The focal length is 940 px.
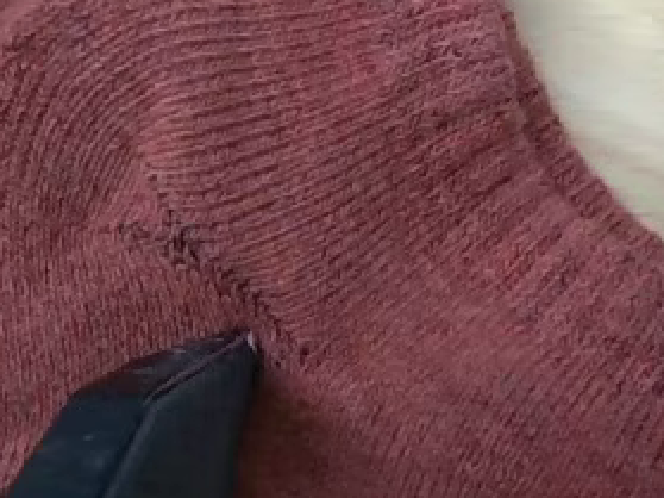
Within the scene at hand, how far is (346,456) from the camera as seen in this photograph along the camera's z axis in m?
0.10

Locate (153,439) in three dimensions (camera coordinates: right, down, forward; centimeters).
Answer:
(-1.4, 1.5, 7.7)

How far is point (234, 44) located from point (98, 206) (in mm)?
23

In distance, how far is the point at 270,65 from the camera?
10.1 cm

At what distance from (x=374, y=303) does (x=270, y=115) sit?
0.02 m

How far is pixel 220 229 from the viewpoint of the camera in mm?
100

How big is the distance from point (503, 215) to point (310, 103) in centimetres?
2.4

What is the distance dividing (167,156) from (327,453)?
3.5 centimetres

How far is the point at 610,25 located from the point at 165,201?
0.06m

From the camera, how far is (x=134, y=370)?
88 mm

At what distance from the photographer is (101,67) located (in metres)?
0.10

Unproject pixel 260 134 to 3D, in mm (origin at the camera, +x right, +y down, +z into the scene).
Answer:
(-7, -12, 100)

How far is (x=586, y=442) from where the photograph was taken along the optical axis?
9.1 centimetres

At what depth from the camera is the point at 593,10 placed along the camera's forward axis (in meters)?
0.11

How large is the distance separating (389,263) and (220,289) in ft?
0.06

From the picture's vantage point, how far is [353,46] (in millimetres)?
100

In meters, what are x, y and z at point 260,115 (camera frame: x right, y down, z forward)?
(-0.007, -0.014, 0.101)

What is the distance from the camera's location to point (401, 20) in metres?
0.10
